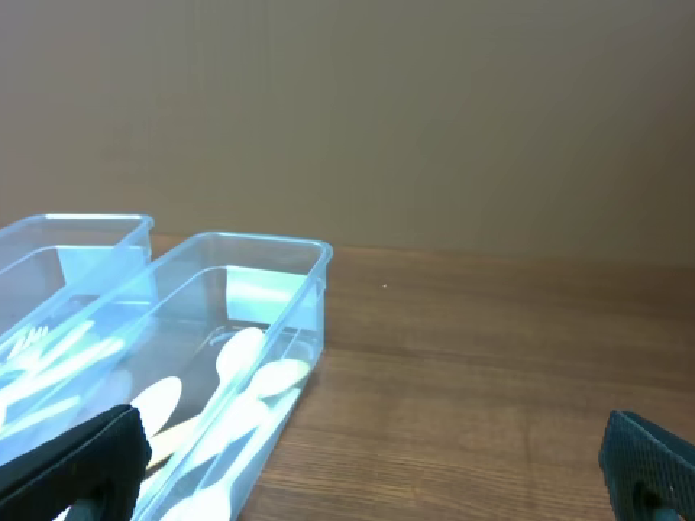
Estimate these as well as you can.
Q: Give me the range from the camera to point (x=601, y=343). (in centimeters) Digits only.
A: 43.4
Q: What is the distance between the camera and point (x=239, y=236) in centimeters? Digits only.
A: 42.9
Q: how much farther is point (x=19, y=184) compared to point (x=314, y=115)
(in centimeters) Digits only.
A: 13.3
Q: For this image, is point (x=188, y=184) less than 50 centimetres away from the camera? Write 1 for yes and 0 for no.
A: 0
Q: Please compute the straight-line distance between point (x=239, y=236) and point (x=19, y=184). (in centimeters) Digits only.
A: 48.5
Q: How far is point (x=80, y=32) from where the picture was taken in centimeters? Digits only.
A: 58.6
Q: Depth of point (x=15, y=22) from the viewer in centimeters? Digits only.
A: 59.6
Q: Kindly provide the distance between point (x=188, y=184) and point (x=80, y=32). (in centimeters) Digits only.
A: 21.7
